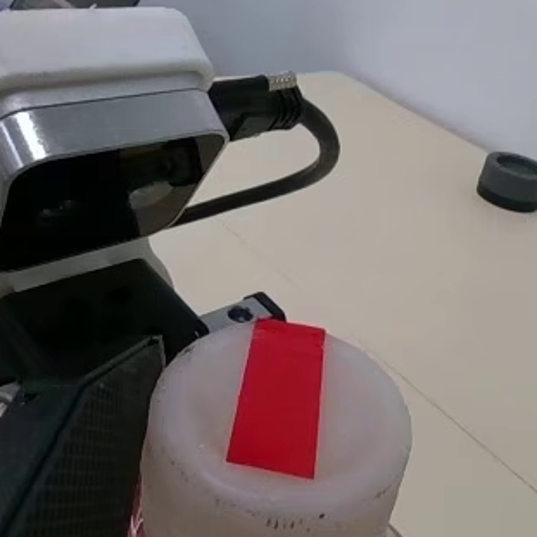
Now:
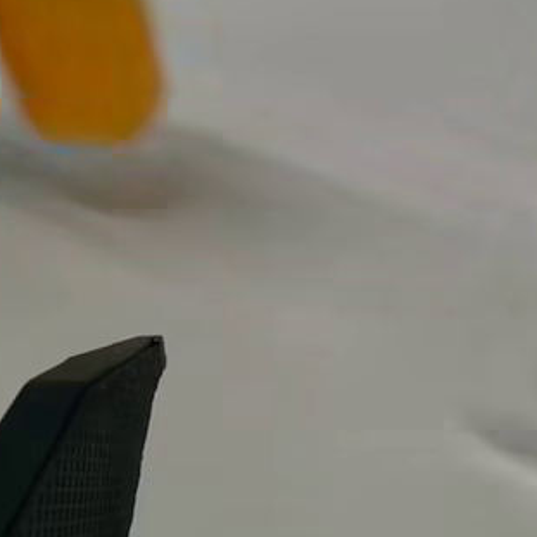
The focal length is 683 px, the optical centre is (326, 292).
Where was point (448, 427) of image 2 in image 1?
out of view
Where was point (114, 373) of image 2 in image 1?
on the gripper
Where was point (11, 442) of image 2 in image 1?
on the gripper
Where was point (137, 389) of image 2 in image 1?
on the gripper
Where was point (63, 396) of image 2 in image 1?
on the gripper
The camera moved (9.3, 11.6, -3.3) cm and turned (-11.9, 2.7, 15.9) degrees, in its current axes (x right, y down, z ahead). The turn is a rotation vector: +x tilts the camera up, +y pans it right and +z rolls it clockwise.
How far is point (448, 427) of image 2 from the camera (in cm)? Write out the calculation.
Match in image 1: out of view, so can't triangulate
Depth by eye: about 22.0 cm
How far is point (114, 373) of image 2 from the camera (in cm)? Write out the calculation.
Match in image 1: it moves with the camera, so can't triangulate
Depth by eye: about 8.1 cm
